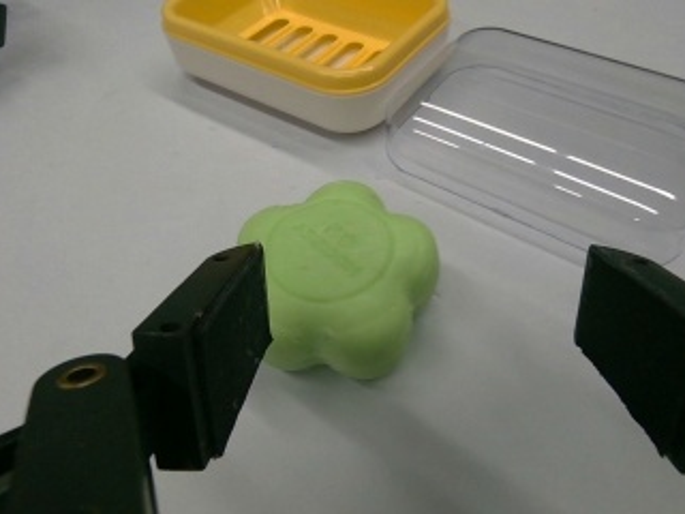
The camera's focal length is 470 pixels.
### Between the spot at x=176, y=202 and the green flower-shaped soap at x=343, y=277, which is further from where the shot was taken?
The spot at x=176, y=202 is the farther one.

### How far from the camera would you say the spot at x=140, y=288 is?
Its depth is about 18.1 cm.

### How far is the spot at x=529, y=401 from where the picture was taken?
About 14.0 cm from the camera.

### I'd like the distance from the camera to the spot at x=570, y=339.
It's 15.0 cm away.

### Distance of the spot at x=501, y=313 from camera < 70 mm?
no

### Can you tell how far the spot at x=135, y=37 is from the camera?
It's roughly 29.3 cm from the lens.

